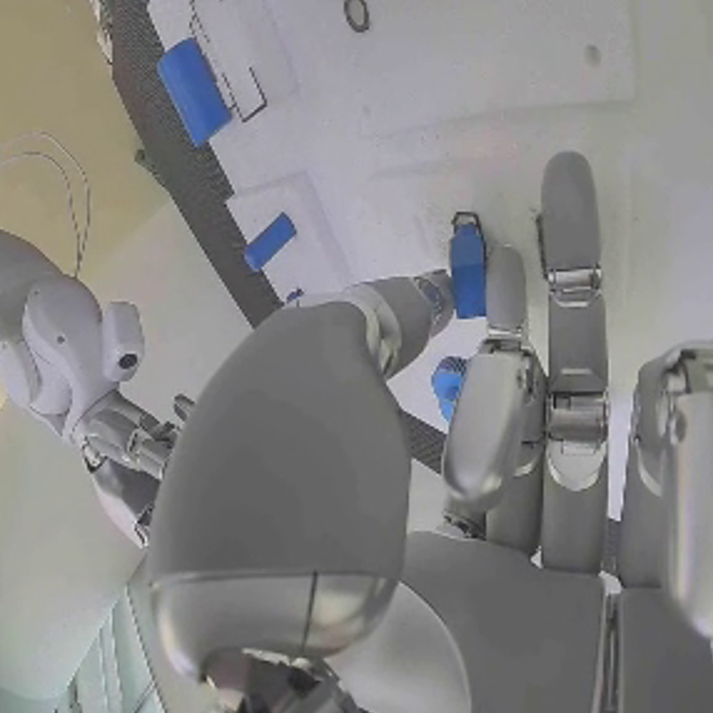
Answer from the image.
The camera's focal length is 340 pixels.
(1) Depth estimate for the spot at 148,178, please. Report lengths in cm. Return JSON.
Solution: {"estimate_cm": 177.8}
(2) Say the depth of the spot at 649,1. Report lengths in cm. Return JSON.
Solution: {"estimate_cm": 4.1}
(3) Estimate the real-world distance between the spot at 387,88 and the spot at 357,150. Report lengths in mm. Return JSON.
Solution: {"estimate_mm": 42}
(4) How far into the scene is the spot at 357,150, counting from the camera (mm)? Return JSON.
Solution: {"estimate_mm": 153}
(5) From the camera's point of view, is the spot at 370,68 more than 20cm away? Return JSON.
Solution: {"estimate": false}
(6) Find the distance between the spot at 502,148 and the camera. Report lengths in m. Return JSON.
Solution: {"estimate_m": 0.097}
